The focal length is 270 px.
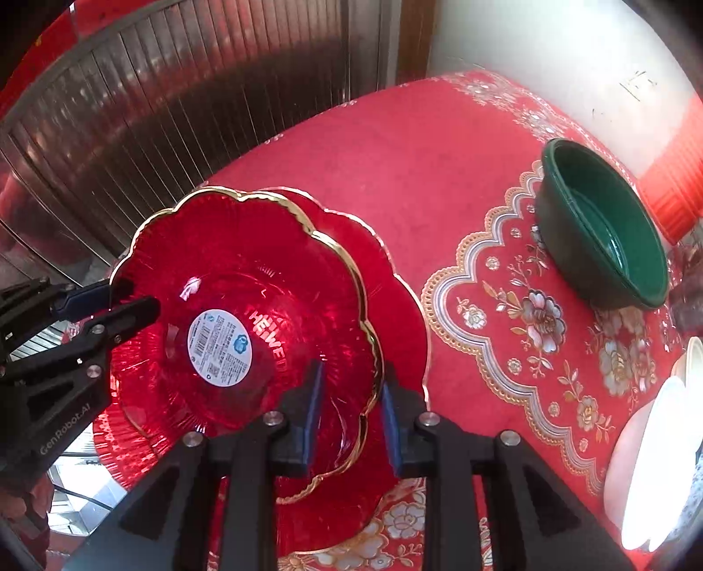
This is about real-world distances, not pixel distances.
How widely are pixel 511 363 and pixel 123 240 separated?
0.574 m

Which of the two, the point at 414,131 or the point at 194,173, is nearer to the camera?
the point at 414,131

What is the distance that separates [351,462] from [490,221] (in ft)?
0.660

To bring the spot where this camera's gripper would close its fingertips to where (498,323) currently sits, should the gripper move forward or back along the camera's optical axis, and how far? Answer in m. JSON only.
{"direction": "forward", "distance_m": 0.034}

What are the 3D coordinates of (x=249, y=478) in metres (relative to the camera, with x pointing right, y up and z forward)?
(-0.024, -0.044, 0.051)

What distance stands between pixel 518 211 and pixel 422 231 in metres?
0.105

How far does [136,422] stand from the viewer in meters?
0.116

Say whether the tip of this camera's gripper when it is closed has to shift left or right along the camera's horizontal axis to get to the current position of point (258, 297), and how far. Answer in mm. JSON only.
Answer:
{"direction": "left", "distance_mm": 50}

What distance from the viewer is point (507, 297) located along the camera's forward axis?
17.0cm

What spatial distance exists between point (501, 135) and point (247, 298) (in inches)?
13.16

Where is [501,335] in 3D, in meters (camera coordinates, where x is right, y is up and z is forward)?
(0.103, -0.025, 0.160)

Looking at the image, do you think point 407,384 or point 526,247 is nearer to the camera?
point 407,384

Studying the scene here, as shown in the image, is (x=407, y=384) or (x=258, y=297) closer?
(x=407, y=384)

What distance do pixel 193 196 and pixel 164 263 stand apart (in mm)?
45

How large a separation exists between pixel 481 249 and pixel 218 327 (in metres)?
0.186

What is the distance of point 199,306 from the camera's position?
0.474ft

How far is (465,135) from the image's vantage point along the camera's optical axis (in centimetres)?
24.6

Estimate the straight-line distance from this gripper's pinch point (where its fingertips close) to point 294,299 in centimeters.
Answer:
4.6

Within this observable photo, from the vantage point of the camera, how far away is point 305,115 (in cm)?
47.5

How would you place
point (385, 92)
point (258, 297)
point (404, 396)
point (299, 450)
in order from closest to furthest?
point (299, 450), point (404, 396), point (258, 297), point (385, 92)

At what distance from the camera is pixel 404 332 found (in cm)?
11.3

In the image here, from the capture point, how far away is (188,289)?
143 millimetres

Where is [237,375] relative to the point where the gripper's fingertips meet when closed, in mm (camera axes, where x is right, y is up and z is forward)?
(-61, -6, 4)

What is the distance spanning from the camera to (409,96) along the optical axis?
27.9 centimetres

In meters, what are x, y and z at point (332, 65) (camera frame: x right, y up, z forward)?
(-0.032, 0.476, 0.404)

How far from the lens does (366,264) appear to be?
0.406 feet

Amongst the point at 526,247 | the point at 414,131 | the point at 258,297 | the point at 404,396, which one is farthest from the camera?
the point at 414,131
